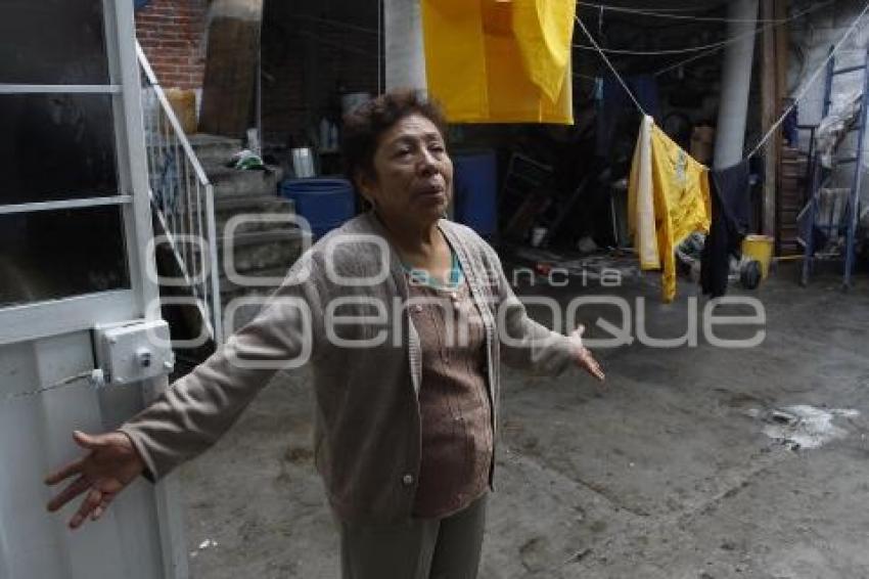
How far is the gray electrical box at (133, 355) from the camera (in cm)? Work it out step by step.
Edge pixels: (94, 352), (173, 353)
True size ~ 15.5 cm
Size in the image = sqrt((173 - 94)**2 + (353 - 352)**2) = 79 px
Focal length ~ 710 px
Depth = focal length * true size / size in the image = 710 * 15.5 / 79 = 139.3 cm
